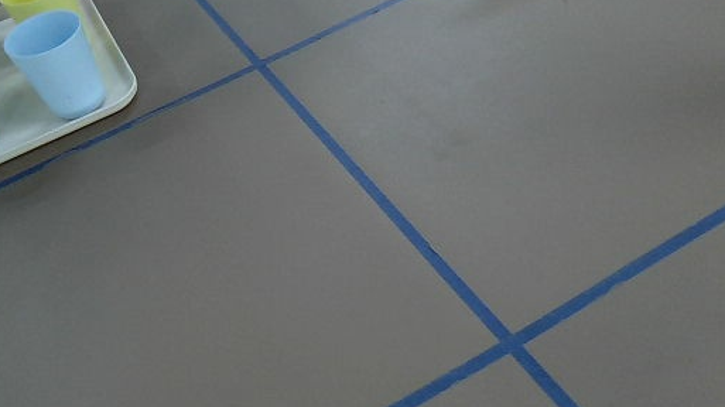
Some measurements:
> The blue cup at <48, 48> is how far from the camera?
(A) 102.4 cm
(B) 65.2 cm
(B)
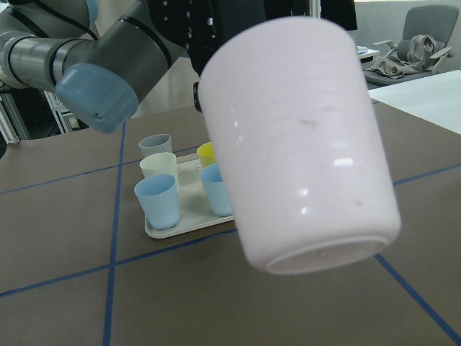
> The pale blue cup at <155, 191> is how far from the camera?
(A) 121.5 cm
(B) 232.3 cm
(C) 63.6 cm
(C)
